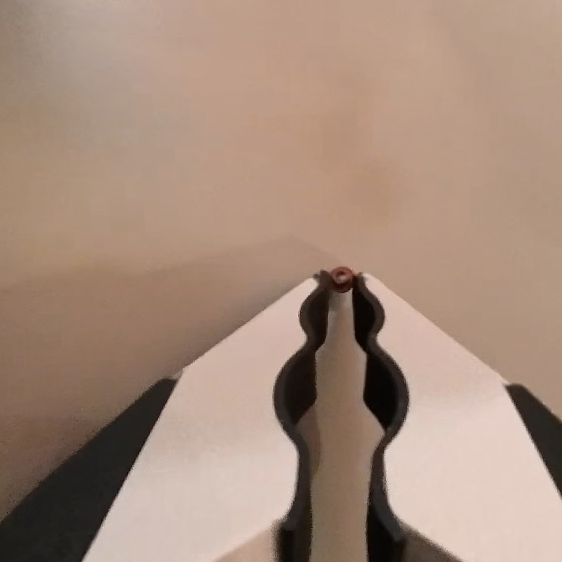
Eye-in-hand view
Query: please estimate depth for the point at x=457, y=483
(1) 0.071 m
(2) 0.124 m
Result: 1
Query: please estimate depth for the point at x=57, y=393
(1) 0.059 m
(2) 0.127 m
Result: 2
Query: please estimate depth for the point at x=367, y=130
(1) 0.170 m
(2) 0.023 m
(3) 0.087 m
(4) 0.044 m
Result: 1
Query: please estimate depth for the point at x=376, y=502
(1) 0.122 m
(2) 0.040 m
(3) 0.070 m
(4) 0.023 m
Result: 3
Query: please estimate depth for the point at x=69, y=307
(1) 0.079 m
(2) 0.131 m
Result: 2
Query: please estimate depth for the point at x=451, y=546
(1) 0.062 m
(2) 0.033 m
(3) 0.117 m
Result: 1
